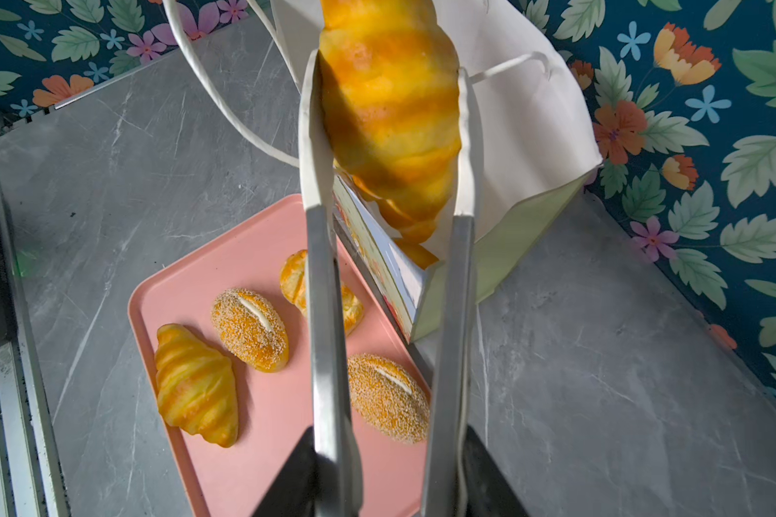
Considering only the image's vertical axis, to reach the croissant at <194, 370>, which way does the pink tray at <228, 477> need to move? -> up
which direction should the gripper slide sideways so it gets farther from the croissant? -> right
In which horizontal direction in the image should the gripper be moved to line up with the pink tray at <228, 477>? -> left
